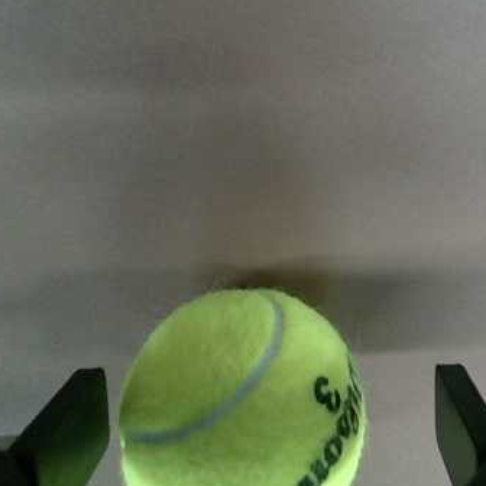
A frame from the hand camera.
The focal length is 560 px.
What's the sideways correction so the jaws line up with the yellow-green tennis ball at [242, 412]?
left by 0.5 cm
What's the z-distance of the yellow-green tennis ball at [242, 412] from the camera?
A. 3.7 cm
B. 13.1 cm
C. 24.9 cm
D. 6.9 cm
B. 13.1 cm
